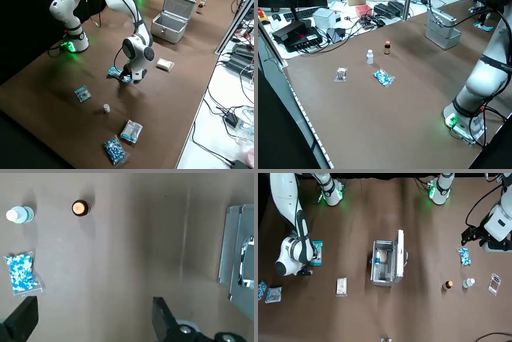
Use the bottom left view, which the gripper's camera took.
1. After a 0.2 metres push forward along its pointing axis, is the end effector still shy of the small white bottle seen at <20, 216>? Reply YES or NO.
YES
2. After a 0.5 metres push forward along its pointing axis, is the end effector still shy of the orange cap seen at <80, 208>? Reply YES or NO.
NO
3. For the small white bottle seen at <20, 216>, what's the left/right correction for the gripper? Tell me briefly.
From here, 0.223 metres to the left.
